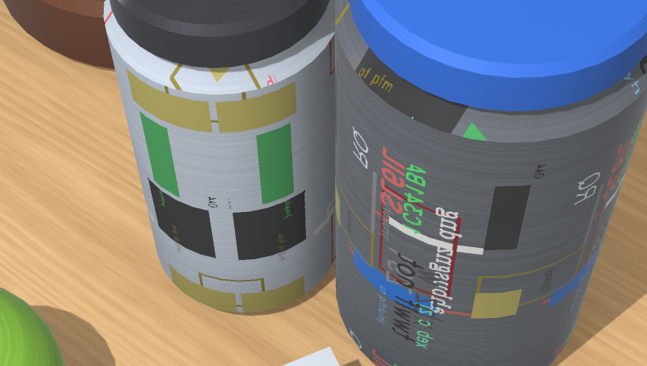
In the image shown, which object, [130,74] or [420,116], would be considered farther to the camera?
[130,74]

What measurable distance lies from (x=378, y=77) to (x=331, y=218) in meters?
0.106

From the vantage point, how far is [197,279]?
373 mm

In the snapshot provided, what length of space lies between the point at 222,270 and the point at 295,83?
8.3 centimetres

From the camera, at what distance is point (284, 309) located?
1.282ft

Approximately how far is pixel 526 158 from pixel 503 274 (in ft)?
0.161

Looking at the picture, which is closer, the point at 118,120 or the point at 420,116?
the point at 420,116

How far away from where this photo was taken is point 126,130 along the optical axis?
0.433m

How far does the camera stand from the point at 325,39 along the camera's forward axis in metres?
0.304

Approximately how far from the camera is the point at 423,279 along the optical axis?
316mm

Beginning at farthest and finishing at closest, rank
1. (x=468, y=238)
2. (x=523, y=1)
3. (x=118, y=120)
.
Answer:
(x=118, y=120)
(x=468, y=238)
(x=523, y=1)

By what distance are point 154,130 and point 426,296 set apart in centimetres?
8.4

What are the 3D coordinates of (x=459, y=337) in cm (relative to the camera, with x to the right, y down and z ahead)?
(3.8, 4.3, 33.6)

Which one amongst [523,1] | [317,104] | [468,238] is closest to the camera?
[523,1]

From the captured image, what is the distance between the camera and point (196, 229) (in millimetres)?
348

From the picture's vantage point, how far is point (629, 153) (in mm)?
298

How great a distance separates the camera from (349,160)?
30.6 centimetres

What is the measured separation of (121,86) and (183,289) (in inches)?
3.54

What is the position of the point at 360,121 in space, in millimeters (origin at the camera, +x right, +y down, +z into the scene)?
(9, -14, 286)

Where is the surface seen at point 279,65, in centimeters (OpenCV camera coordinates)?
(-1.1, -2.9, 29.7)

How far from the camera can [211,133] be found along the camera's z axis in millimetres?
308

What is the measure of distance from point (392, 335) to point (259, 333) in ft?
0.177

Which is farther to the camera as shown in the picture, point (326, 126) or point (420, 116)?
point (326, 126)
